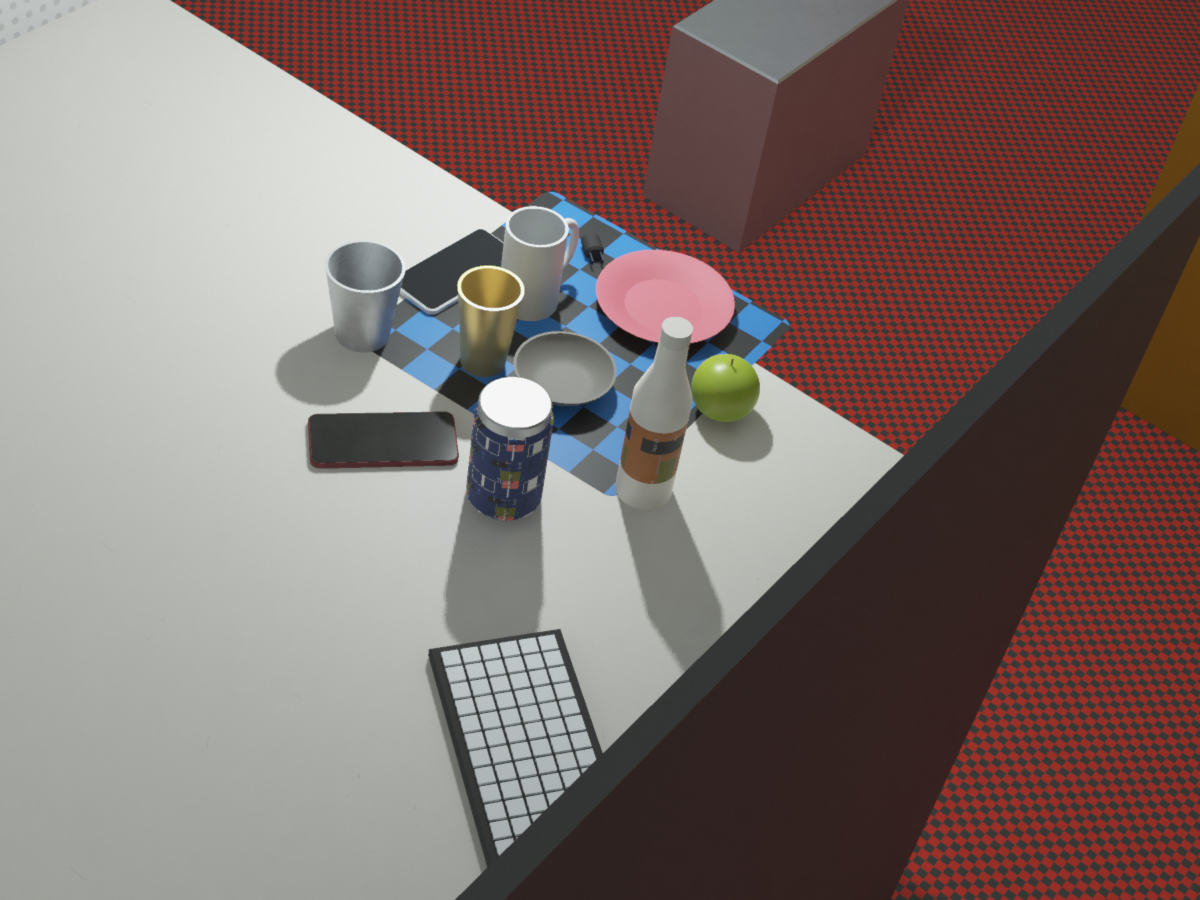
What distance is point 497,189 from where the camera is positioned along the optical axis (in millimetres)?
3491

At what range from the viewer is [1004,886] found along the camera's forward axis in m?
2.57

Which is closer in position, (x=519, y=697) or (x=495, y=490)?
(x=519, y=697)

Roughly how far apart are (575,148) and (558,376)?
1663 millimetres

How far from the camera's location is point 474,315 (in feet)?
6.38

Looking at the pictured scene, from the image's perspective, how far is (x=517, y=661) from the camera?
5.696 ft

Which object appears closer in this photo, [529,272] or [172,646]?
[172,646]

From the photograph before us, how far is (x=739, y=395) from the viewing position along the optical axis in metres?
1.97

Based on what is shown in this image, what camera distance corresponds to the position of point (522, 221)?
206.5 cm

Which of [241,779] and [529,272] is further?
[529,272]

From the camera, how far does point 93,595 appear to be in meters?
1.75

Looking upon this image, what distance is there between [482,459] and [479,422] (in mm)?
41

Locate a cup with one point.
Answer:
[487,318]

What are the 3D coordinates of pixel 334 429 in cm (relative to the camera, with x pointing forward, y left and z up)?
(192.5, 27.8, 2.1)

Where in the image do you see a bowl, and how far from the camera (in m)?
(566,367), 2.039 m

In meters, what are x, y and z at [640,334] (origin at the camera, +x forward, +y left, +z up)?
(2.071, -0.046, 0.130)

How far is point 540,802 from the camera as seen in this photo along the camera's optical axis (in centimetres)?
163.2

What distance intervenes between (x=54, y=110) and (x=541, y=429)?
853mm

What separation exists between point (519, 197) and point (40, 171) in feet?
4.66
